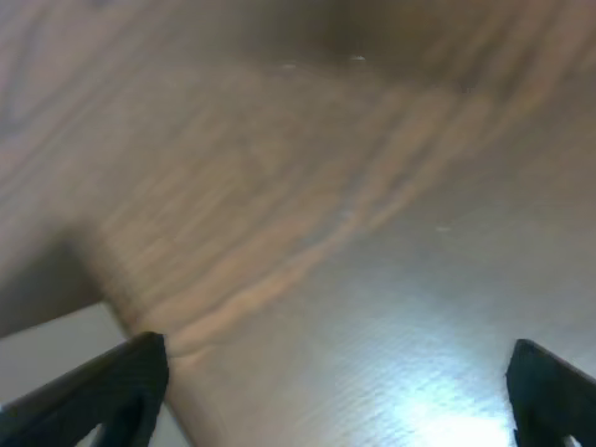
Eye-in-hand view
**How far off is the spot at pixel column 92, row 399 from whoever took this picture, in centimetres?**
around 7.2cm

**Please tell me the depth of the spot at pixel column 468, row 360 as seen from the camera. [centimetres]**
around 24.3cm

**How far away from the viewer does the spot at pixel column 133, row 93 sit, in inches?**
around 12.0in

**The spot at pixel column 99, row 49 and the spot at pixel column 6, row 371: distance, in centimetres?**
around 22.5cm

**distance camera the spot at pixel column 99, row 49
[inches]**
around 12.2in

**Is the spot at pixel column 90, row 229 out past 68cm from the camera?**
no

